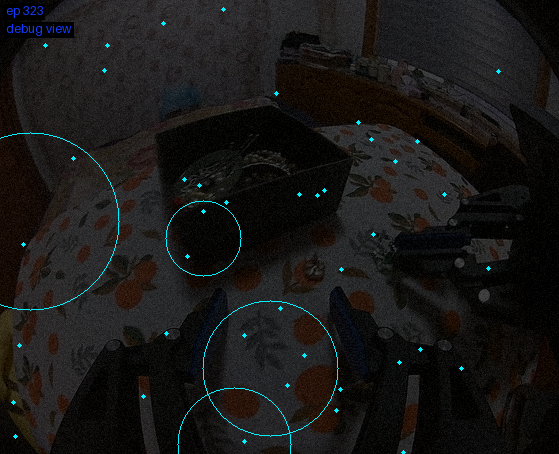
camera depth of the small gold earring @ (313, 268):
147 mm
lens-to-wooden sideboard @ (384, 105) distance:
1041 mm
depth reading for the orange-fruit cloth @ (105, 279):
132 mm
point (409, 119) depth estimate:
950 mm
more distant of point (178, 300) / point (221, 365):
Point (178, 300)
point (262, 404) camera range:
94 mm
